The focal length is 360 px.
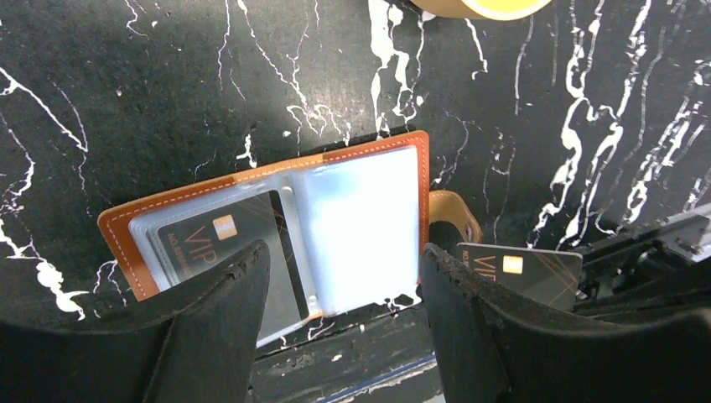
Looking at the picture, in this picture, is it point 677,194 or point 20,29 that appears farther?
point 677,194

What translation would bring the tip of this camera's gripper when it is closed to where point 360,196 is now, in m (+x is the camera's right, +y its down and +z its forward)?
(0.008, -0.022, 0.036)

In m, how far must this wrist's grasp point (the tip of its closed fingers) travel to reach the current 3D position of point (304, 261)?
0.05

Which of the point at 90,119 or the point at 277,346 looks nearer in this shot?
the point at 90,119

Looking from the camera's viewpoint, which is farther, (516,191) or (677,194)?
(677,194)

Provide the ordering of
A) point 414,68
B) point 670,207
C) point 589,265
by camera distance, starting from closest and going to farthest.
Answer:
point 414,68 → point 589,265 → point 670,207

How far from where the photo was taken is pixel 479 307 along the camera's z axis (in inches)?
3.27

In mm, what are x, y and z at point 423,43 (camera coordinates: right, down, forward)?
(37, -79, 176)

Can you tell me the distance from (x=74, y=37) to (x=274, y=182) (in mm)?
89

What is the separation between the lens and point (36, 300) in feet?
0.52

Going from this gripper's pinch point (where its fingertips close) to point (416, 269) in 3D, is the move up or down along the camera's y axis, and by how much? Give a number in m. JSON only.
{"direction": "down", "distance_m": 0.021}

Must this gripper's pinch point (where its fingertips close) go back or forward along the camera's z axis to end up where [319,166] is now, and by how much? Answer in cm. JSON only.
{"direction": "forward", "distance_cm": 2.4}

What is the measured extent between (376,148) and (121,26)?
4.53 inches

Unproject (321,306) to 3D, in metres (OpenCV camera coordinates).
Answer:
(-0.016, 0.059, 0.211)

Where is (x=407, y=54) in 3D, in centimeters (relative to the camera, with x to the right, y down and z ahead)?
(2.9, -7.3, 17.6)

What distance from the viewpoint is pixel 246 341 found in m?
0.12

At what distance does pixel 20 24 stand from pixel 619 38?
30.2 centimetres

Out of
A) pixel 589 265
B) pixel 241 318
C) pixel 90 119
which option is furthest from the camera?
pixel 589 265

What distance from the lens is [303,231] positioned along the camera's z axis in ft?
0.60

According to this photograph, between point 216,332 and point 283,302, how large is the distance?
10.8 centimetres

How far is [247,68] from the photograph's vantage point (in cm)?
15.1

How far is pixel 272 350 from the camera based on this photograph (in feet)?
0.74

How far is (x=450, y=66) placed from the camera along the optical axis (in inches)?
7.41

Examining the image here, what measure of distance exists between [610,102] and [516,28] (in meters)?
0.11

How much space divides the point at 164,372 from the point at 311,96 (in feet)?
0.43

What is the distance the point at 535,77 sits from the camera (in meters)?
0.21

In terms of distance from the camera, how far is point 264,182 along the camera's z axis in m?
0.17
